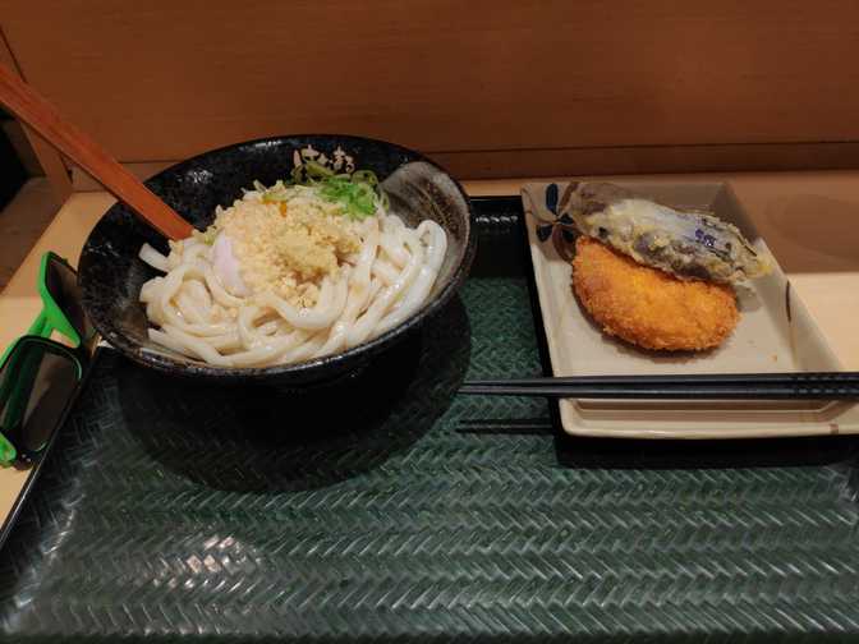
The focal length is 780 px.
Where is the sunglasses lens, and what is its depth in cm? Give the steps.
Position in the image: (68, 295)
Opposite edges: (51, 258), (86, 340)
Apparent size = sqrt((86 - 51)^2 + (340 - 258)^2) = 89 px
Actual size: about 4.8 cm
Distance from the camera = focal length * actual size / apparent size = 780 * 4.8 / 89 = 42.1 cm
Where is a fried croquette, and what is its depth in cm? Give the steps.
Position in the image: (651, 302)
Opposite edges: (573, 272), (730, 332)
Apparent size = sqrt((730 - 573)^2 + (332 - 272)^2) = 168 px
Actual size: about 8.8 cm
Distance from the camera = focal length * actual size / apparent size = 780 * 8.8 / 168 = 40.9 cm
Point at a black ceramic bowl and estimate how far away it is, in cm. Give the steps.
Position in the image: (228, 184)
Opposite edges: (82, 284), (465, 203)
Apparent size = sqrt((465 - 82)^2 + (284 - 203)^2) = 391 px
Actual size: about 20.2 cm
Distance from the camera = focal length * actual size / apparent size = 780 * 20.2 / 391 = 40.3 cm
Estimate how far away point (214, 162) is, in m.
0.43
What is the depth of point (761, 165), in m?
0.52
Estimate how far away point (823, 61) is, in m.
0.46
